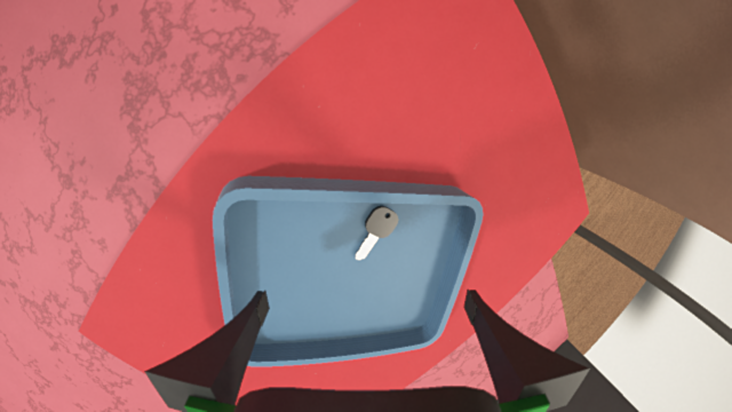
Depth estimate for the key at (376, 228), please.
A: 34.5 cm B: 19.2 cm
B
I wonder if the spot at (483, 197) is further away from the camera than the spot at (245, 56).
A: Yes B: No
A
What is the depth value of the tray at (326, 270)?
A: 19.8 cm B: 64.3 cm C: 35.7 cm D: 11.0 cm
A
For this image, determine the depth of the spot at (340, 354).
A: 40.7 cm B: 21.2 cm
B
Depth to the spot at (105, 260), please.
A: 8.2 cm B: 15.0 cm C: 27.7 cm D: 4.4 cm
B
